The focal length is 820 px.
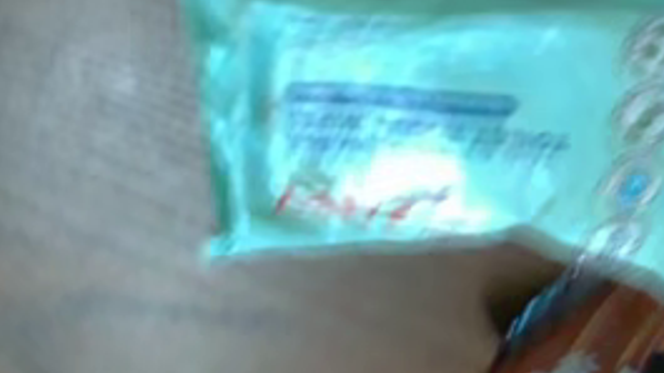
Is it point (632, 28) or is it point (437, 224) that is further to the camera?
point (437, 224)

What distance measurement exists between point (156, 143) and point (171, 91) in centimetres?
1.7

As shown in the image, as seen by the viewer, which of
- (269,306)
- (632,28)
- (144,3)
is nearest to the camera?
(632,28)

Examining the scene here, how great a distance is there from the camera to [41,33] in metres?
0.201

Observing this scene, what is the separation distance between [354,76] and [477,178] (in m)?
0.036

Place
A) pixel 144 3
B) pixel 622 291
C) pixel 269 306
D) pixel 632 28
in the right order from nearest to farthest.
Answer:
pixel 632 28
pixel 144 3
pixel 622 291
pixel 269 306

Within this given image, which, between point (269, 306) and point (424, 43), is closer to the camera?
point (424, 43)

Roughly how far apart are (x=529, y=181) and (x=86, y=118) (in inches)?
4.49

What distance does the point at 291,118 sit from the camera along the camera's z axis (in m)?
0.184

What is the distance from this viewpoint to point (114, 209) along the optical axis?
23.0 cm

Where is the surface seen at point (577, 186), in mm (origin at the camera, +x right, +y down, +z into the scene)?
(53, 0, 190)

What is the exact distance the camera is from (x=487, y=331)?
9.86 inches

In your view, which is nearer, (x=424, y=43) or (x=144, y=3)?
(x=424, y=43)

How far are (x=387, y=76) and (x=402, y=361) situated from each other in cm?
11.1

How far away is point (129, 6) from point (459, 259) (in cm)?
11.4

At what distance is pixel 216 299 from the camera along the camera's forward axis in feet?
0.811

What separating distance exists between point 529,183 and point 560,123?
0.60 inches

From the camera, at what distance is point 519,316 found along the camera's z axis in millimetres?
242

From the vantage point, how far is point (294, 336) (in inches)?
10.00

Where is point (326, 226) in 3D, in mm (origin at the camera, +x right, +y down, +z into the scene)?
(-2, 10, 203)

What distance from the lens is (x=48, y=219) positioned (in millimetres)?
232

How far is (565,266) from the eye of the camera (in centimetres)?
23.7

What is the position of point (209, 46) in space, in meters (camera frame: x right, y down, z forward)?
(-0.029, -0.033, 0.185)
